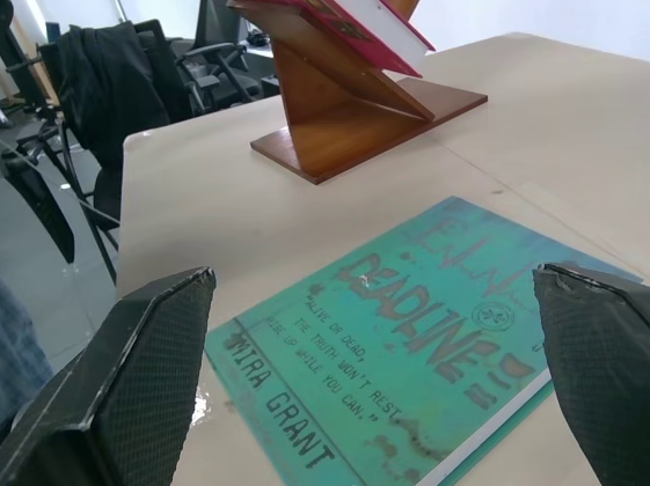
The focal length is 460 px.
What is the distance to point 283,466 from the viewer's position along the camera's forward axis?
221 mm

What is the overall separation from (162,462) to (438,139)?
50.5 centimetres

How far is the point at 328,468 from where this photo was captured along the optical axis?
0.216 metres

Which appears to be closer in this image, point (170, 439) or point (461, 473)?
point (170, 439)

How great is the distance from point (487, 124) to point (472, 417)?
1.321ft

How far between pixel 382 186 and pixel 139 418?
0.415 m

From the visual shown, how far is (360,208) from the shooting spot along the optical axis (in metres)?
0.437

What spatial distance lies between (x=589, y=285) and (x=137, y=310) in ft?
0.253

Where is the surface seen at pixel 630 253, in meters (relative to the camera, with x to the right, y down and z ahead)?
(0.214, 0.008, 0.311)

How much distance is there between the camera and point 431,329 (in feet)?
0.883

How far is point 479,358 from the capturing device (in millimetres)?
246

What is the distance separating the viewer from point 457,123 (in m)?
0.551

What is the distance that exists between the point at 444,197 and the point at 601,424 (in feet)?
1.193

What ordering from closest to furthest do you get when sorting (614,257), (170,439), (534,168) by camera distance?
(170,439), (614,257), (534,168)

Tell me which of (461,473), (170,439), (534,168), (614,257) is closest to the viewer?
(170,439)

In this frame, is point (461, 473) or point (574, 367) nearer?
point (574, 367)

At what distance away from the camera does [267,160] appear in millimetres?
573

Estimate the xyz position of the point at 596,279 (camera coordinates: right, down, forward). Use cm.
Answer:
(4.8, 0.7, 8.0)

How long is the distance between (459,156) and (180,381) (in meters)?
0.449

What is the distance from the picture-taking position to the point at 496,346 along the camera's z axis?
0.249 meters

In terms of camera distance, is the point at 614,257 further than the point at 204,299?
Yes

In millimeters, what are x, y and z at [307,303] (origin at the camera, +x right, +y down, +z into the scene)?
(-12, 41, 310)

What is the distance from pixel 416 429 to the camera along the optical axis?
8.71 inches
